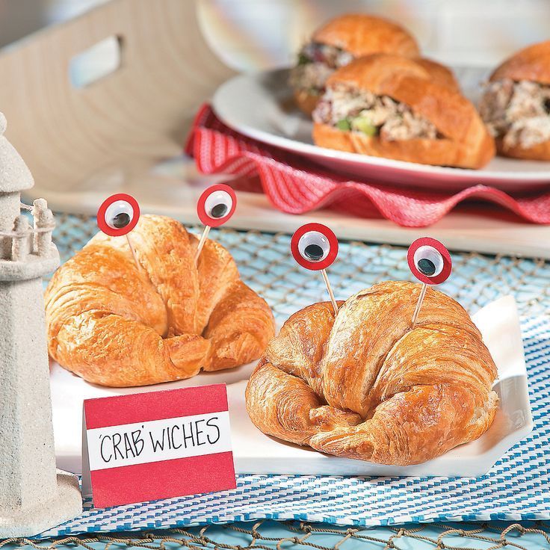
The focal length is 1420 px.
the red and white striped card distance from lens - 0.685 metres.
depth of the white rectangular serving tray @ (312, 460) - 0.698 metres.
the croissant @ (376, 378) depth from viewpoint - 0.717 metres.
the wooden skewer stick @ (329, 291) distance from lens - 0.736 metres.
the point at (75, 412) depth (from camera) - 0.739 metres.
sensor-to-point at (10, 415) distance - 0.640 metres.
